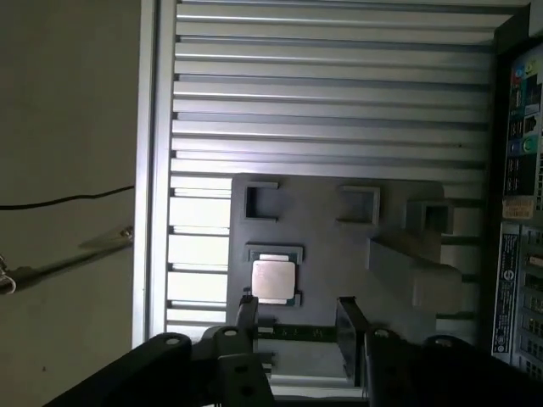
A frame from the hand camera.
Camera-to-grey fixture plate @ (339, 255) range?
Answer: Roughly 13.5 inches
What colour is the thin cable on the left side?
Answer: Black
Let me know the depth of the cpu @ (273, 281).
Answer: Roughly 13.0 inches
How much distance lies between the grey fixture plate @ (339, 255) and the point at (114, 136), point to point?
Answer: Roughly 43.3 inches
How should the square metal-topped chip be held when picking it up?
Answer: Gently, by its edges
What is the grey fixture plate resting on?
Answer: The slotted metal surface
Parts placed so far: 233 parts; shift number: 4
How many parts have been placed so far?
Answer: 233 parts
